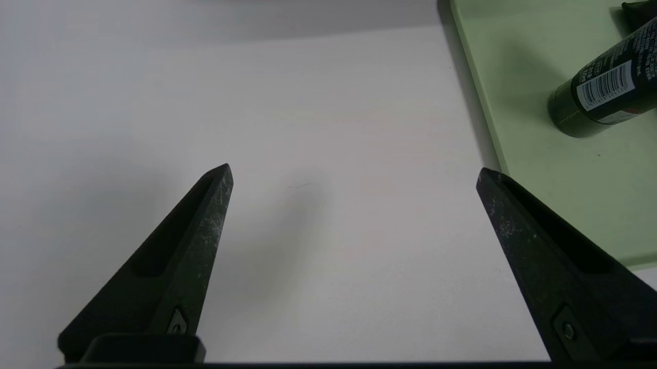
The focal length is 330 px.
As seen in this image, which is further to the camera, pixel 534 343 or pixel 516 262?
pixel 534 343

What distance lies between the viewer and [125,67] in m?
0.261

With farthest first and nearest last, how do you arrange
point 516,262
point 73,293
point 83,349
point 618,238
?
1. point 618,238
2. point 73,293
3. point 516,262
4. point 83,349

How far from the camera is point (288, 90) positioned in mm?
263

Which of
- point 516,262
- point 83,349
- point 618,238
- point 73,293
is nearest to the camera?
point 83,349

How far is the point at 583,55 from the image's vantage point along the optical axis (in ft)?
0.940

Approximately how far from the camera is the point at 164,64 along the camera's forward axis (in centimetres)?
26.3

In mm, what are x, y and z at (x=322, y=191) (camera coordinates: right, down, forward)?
(-4, 4, 241)

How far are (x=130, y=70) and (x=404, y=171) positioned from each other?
0.229 m

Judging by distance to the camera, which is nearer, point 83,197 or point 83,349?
point 83,349

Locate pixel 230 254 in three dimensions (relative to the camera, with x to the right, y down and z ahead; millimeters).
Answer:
(-66, 47, 225)

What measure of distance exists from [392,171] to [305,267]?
9.5cm

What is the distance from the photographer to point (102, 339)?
0.057m

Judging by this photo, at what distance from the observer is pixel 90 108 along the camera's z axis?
249mm

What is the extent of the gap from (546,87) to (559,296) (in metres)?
0.259

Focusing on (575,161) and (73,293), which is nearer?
(73,293)

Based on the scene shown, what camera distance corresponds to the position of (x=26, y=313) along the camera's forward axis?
20.8 cm

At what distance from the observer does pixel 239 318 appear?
0.214 metres

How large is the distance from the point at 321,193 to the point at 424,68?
139 mm

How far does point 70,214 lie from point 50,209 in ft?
0.049

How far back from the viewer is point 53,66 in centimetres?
25.7

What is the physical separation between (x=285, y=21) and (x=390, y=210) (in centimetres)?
18.3

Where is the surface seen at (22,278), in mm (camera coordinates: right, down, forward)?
(-199, 60, 214)
